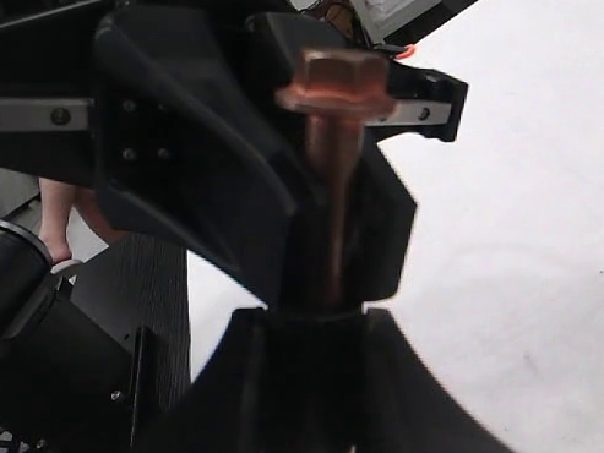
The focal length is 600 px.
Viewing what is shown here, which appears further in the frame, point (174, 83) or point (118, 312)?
point (118, 312)

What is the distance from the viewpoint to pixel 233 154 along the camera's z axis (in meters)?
0.11

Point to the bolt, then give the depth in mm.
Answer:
(336, 88), 90 mm

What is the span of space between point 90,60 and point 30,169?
0.03 metres

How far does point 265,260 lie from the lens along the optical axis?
0.11 m

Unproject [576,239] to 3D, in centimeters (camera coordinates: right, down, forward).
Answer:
(15.6, 0.7, 34.3)

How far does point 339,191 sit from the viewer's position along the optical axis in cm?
9.8

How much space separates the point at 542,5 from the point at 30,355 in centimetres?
53.2

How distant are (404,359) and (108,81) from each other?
0.08 meters

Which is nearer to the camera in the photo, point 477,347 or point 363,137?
point 363,137

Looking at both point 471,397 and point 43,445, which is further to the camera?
point 43,445

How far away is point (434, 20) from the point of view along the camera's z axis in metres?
2.17

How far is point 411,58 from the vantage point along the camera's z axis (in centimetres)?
64.0

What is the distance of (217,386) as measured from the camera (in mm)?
92

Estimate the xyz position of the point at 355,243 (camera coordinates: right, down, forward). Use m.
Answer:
(0.009, 0.003, 0.105)

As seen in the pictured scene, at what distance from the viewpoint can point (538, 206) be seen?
379 mm

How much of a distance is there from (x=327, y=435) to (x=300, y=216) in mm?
41

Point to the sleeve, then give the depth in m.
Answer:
(305, 402), 0.108 m

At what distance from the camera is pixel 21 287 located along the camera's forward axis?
43.7 centimetres
